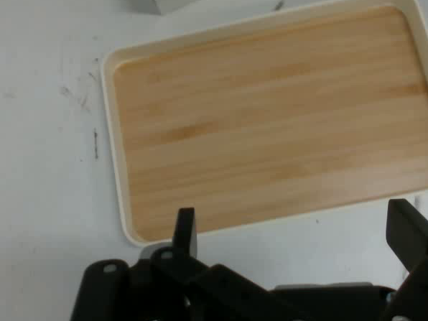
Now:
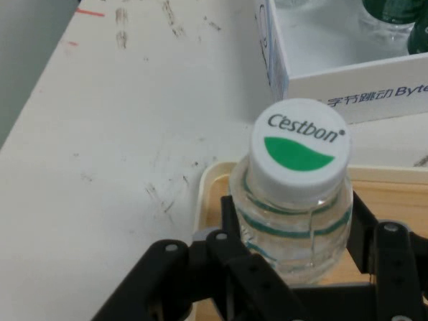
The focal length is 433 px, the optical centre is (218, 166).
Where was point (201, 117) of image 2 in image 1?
[90, 18]
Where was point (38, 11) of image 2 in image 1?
out of view
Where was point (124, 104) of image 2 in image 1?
[20, 24]
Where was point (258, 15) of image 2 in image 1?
out of view
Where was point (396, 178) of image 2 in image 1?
[255, 27]
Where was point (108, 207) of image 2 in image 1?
[34, 114]
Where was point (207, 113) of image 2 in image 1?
[94, 14]
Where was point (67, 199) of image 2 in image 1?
out of view
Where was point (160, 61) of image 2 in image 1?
out of view
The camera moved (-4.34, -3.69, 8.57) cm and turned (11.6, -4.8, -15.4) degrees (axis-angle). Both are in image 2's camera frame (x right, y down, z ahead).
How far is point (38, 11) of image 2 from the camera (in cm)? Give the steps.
In image 1: out of view, so can't triangulate
Estimated depth ≈ 59.1 cm
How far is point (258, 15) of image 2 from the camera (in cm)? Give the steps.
In image 1: out of view, so can't triangulate
Estimated depth ≈ 40.5 cm
